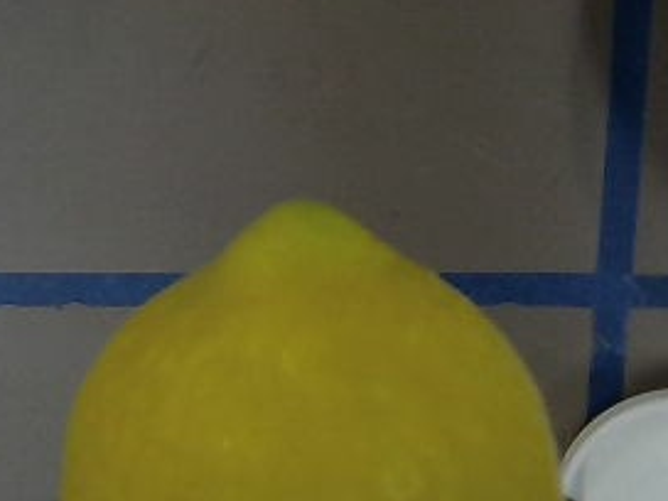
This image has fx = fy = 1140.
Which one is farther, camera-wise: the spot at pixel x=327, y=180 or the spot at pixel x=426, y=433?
The spot at pixel x=327, y=180 is farther.

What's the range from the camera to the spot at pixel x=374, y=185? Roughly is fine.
31 centimetres.

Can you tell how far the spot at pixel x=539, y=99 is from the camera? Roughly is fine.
31 centimetres or so.

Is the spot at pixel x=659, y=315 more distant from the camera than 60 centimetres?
no

